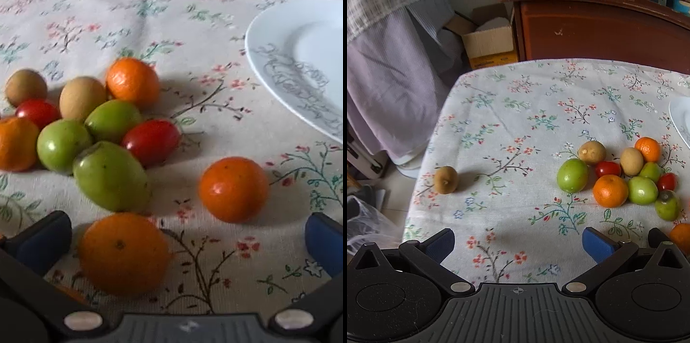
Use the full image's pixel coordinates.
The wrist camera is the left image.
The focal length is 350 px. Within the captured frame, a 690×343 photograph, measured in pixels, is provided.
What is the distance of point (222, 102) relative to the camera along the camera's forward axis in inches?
8.49

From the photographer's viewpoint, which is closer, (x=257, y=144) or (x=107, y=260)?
(x=107, y=260)

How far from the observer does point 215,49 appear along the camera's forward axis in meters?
0.254

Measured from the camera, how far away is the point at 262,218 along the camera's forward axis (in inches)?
6.39

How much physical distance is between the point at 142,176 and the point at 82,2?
0.238 metres

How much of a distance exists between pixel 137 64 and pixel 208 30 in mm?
102

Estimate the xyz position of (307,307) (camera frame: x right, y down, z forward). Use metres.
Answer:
(0.026, 0.027, 0.063)

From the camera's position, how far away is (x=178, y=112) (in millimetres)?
210

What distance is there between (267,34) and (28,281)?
237mm

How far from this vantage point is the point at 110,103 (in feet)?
0.617

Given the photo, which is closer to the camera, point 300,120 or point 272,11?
point 300,120

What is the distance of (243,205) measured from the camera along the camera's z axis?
14.7 centimetres

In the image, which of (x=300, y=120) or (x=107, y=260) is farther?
(x=300, y=120)

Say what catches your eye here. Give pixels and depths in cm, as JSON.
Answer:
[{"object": "orange", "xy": [123, 253], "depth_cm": 12.6}]

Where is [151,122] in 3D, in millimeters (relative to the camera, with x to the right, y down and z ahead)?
(-10, -25, 184)

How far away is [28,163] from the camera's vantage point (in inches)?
6.92

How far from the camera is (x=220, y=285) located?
0.142 metres

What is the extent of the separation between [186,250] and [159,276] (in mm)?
26
